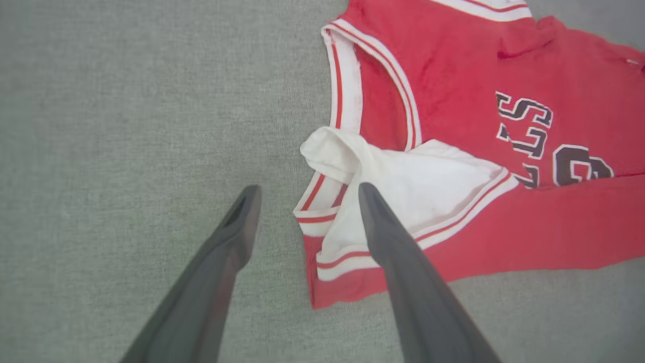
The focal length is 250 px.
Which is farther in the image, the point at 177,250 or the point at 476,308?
the point at 476,308

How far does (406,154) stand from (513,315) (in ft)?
0.538

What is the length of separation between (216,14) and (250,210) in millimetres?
182

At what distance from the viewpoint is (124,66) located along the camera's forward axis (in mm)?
172

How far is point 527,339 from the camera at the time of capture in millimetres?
196

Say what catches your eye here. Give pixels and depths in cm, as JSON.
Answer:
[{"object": "white sleeve", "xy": [428, 182], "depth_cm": 16.8}]

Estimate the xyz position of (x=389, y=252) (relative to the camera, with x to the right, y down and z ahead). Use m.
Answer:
(0.021, 0.025, 0.076)

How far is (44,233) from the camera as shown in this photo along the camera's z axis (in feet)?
0.480

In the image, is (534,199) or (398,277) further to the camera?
(534,199)

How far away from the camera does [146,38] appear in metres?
0.179

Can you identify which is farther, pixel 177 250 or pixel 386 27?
pixel 386 27

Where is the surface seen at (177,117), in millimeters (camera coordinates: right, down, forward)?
(-99, -38, 170)

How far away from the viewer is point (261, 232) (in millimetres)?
165

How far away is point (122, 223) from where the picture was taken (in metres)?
0.154

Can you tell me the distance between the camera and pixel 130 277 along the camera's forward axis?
14.9 centimetres

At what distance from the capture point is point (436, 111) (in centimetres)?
19.9

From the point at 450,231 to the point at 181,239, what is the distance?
7.02 inches

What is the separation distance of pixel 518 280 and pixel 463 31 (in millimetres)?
218
